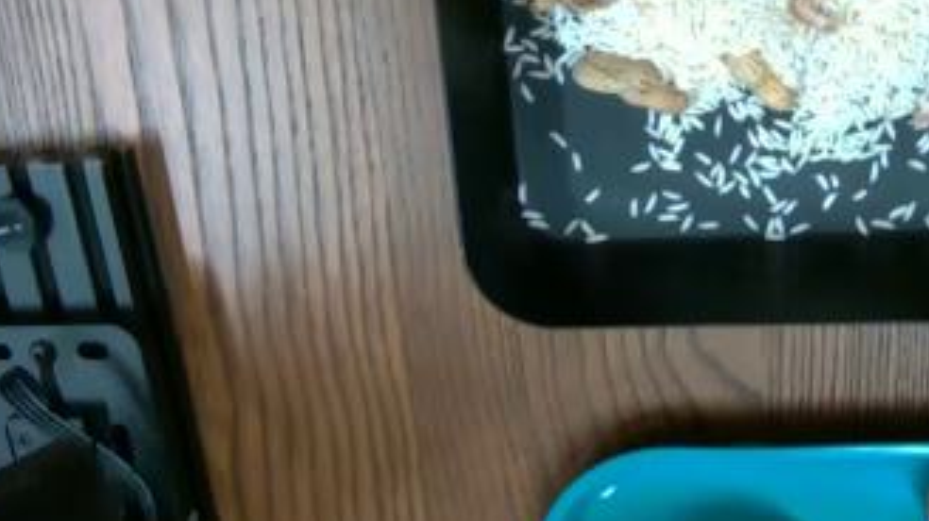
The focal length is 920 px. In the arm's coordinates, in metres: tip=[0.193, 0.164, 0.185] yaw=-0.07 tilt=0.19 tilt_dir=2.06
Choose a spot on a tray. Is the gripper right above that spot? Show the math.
Tray: pixel (817, 508)
Where the gripper would land: (614, 100)
Offset right in the image: about 0.074 m
Offset up in the image: about -0.141 m
Image right, in the arm's axes = (cos(yaw), sin(yaw)) = (cos(-0.07), sin(-0.07)) = (0.998, -0.070)
Image up, in the arm's axes = (-sin(yaw), cos(yaw)) = (0.070, 0.998)
Move = offset right * image right + offset up * image up = 0.074 * (0.998, -0.070) + (-0.141) * (0.070, 0.998) = (0.064, -0.146) m
Target = tip + move = (0.193, 0.164) + (0.064, -0.146) = (0.257, 0.018) m
Distance to move = sqrt(0.064^2 + (-0.146)^2) = 0.159 m
Lined up (within 0.02 m)? 0.159 >= 0.02, so no
